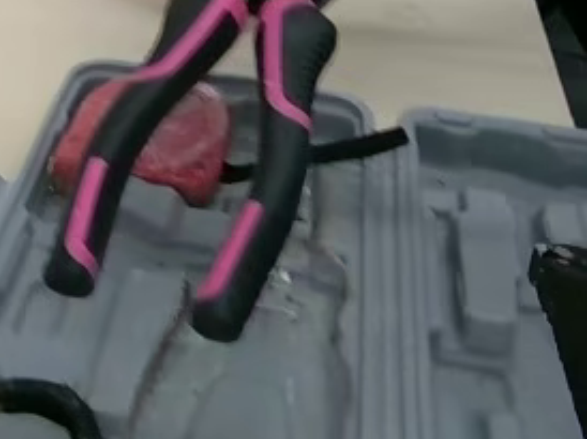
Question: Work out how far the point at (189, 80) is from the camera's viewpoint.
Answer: 21.6cm.

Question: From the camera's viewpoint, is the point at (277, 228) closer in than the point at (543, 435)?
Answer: Yep.

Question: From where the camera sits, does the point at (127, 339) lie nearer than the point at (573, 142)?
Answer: Yep.

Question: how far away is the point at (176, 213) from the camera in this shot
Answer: 28.1cm.

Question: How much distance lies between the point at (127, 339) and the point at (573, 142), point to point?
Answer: 18.6cm.

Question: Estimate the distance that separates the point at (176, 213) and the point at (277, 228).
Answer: 9.4cm.

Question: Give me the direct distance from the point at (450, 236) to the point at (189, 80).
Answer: 11.6cm.

